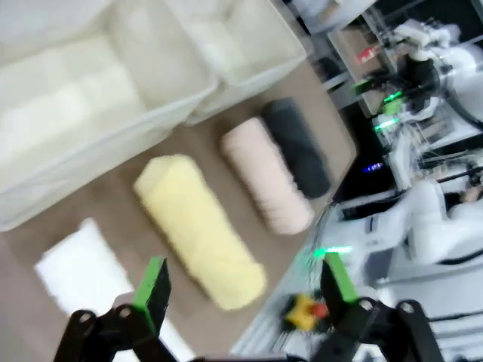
How wide does the hand have to open to take the pale pink towel seen at (249, 147)?
(1) 144 mm
(2) 103 mm
(3) 73 mm
3
What's the minimum gripper opening that fits around the yellow towel seen at (171, 188)?
(1) 145 mm
(2) 80 mm
2
Which of the pale pink towel seen at (249, 147) or the yellow towel seen at (171, 188) is the shorter distance from the camera?
(1) the pale pink towel
(2) the yellow towel
2
Along its longest axis, how long is the pale pink towel seen at (249, 147)?
(1) 355 mm
(2) 209 mm
2
